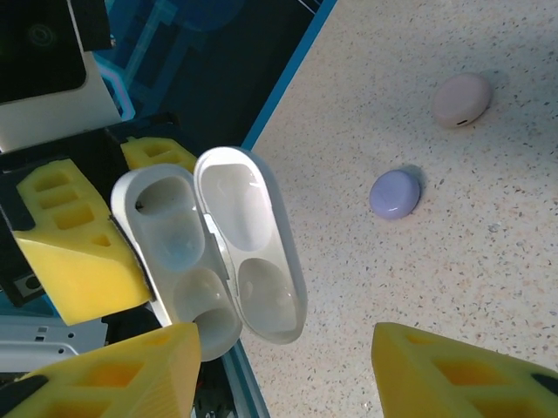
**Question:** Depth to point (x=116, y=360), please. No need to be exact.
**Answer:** 7 centimeters

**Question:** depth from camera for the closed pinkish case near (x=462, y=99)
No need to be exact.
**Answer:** 29 centimeters

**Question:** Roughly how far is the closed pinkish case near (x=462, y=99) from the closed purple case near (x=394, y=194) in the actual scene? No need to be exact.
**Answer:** 10 centimeters

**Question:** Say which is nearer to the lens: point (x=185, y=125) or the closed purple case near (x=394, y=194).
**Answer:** The closed purple case near (x=394, y=194)

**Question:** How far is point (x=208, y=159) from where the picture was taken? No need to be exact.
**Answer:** 9 centimeters

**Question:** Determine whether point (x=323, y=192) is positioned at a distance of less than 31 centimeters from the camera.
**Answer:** No

